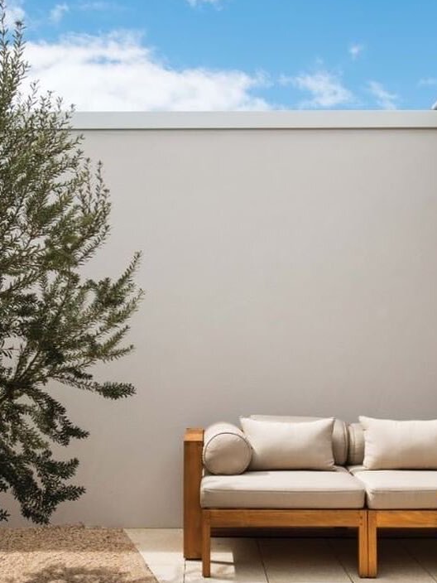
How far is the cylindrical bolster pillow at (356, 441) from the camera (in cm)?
545.7
